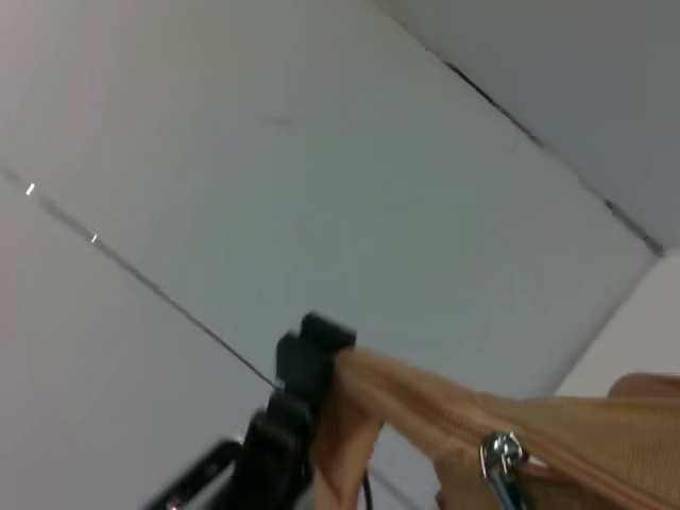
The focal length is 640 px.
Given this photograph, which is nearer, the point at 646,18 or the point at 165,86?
the point at 646,18

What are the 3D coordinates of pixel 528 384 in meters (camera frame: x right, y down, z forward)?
(0.214, 0.151, 0.765)

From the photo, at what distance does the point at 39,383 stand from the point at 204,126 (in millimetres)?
336

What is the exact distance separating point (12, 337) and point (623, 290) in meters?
0.698

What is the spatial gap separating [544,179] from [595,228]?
0.086 meters

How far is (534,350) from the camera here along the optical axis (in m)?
0.767

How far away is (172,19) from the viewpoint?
73.9 centimetres

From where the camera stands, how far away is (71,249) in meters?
0.719

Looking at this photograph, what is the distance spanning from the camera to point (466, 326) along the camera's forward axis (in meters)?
0.761

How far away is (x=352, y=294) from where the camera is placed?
0.749 meters

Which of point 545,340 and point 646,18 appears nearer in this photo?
point 646,18

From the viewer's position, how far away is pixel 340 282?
29.48 inches

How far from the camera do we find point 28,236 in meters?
0.715

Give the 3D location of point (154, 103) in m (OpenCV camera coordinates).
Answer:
(-0.218, -0.173, 0.734)

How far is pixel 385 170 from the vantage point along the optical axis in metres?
0.758

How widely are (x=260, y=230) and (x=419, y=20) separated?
30.1 centimetres

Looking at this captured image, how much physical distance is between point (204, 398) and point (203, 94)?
34.7 centimetres

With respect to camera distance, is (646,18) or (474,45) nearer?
(646,18)

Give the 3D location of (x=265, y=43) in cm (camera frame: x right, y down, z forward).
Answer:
(-9.5, -24.7, 74.9)

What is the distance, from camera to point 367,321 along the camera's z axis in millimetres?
750

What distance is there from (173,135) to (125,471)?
37.8cm
